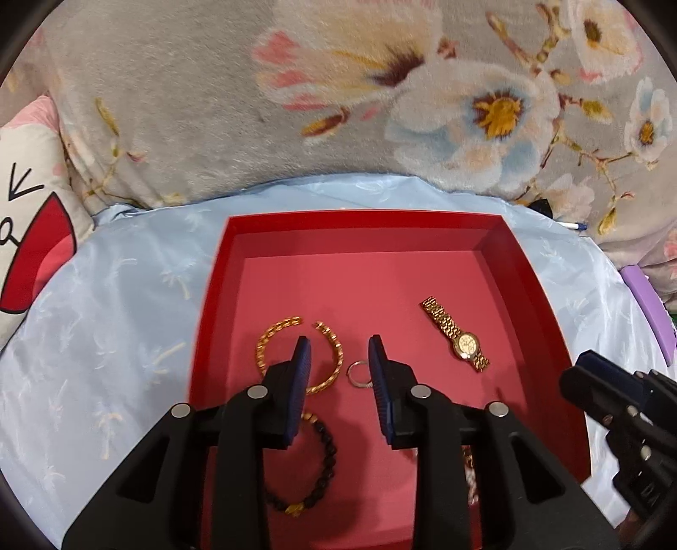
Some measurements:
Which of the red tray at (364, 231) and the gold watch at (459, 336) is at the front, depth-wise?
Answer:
gold watch
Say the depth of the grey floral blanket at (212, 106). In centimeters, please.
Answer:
21.7
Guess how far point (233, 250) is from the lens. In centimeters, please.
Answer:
19.7
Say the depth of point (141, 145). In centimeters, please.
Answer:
23.5
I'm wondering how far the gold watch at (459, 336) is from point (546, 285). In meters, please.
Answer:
0.152
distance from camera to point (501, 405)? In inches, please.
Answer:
2.5
